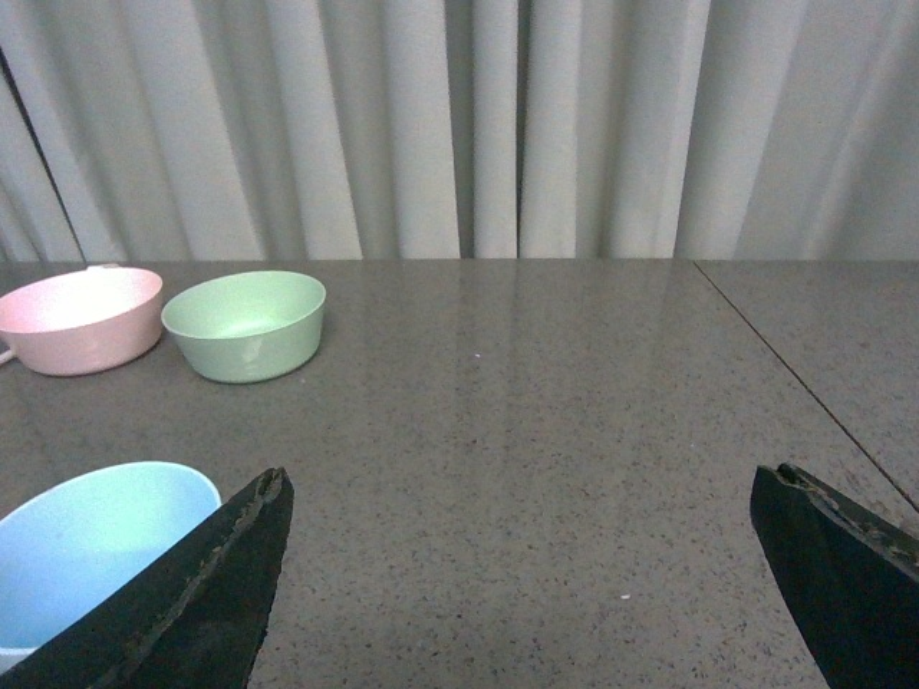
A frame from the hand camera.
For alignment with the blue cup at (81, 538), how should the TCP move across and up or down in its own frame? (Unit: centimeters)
left 15.2 cm, down 9.9 cm

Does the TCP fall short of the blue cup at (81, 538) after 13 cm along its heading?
no

